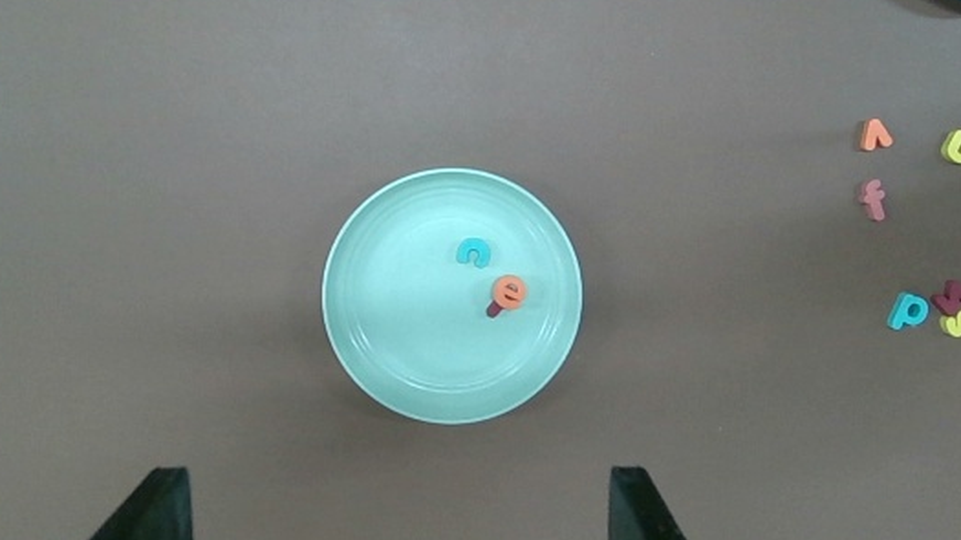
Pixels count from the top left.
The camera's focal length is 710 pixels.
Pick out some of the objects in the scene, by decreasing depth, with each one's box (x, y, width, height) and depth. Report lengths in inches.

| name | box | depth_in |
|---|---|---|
| blue letter | [888, 293, 42, 36] | 22.6 |
| orange letter | [860, 119, 33, 33] | 22.0 |
| mint green plate | [322, 168, 260, 257] | 21.9 |
| blue letter | [456, 238, 35, 31] | 21.8 |

